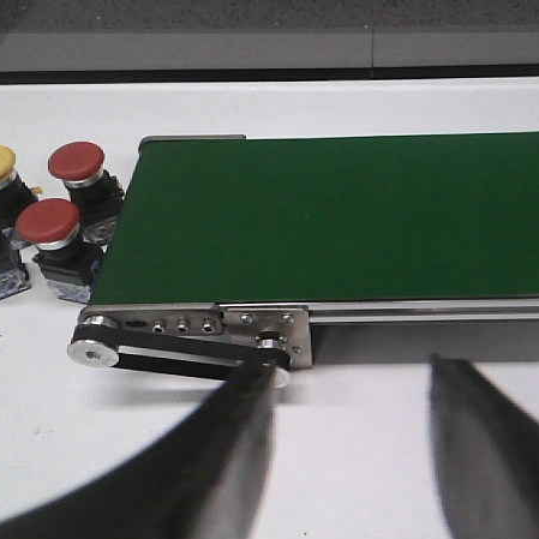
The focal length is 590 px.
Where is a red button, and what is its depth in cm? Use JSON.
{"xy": [75, 161], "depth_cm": 41.7}
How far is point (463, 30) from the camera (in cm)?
56.9
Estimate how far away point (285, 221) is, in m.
0.386
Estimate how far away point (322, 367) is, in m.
0.397
